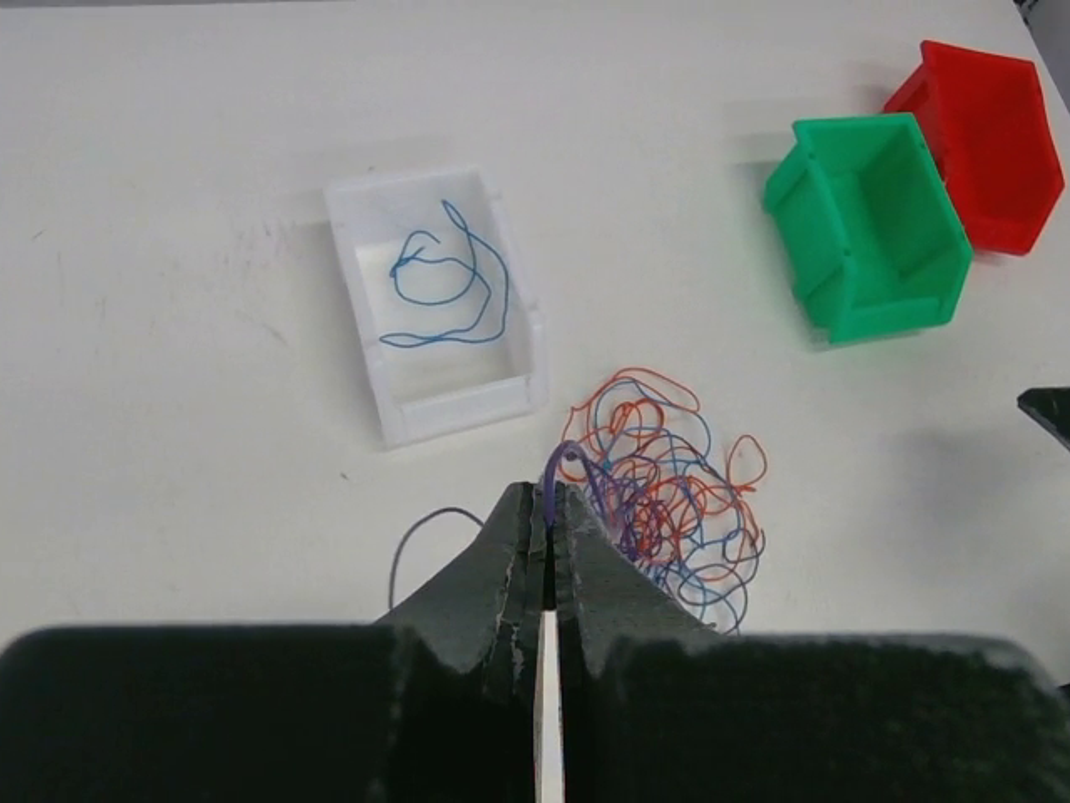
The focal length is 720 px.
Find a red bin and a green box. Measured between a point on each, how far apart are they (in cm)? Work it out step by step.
Red bin: pixel (970, 92), depth: about 68.4 cm
Green box: pixel (858, 204), depth: about 67.1 cm
Offset across the image: about 16.3 cm
Depth offset = 68.4 - 67.1 = 1.3 cm
Distance = sqrt(offset across the image^2 + depth offset^2) = sqrt(16.3^2 + 1.3^2) = 16.4 cm
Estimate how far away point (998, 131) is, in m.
0.69
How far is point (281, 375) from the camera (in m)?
0.53
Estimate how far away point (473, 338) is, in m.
0.56
